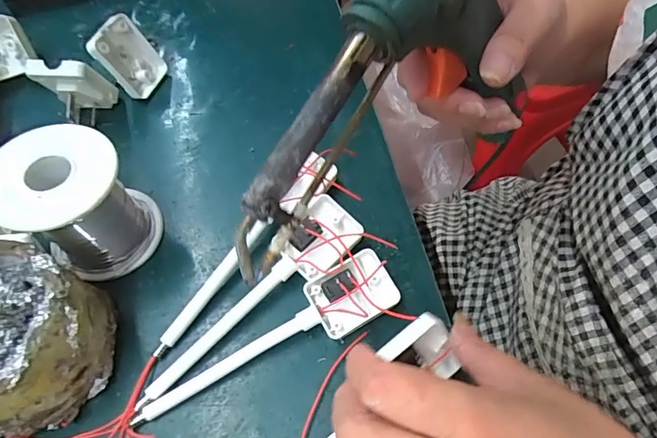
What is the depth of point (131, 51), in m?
0.325
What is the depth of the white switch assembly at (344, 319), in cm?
25.8
